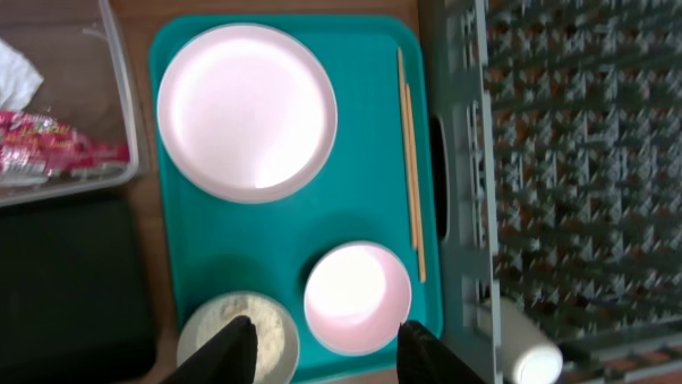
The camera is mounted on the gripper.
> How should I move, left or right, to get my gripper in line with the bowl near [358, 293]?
right
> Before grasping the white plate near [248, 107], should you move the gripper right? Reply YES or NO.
NO
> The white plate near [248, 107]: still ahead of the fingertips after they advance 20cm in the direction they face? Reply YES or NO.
YES
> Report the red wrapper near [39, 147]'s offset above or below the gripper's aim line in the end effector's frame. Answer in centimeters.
down by 3.0
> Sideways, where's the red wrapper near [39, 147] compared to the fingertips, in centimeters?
left by 27.2
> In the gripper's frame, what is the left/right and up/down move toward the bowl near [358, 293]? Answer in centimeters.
right by 3.4, down by 20.5
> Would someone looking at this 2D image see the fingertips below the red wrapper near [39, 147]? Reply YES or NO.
YES
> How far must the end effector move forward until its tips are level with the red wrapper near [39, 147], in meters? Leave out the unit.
0.260
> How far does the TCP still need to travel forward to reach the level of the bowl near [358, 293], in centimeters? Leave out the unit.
26.4
